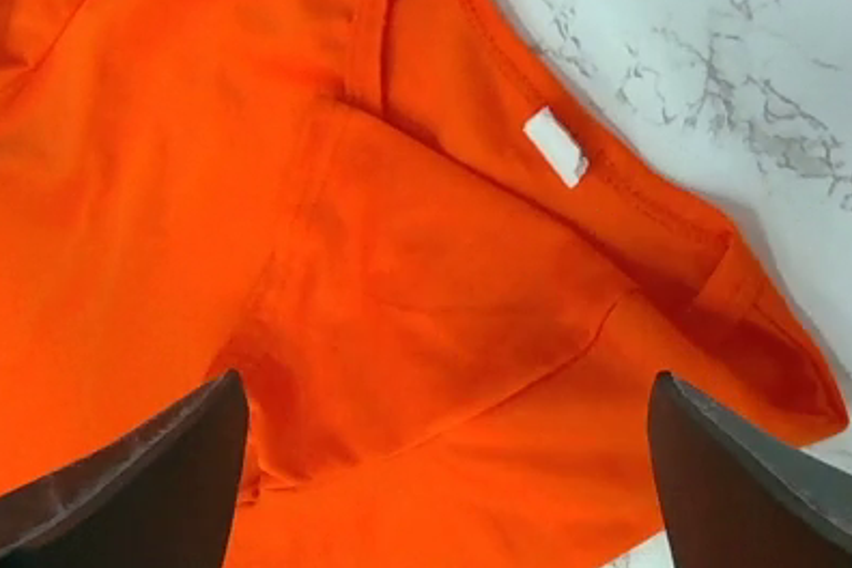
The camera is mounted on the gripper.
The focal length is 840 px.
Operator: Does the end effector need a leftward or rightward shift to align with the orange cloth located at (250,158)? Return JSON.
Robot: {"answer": "left"}
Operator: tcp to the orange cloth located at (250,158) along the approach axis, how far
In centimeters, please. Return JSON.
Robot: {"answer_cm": 18.1}
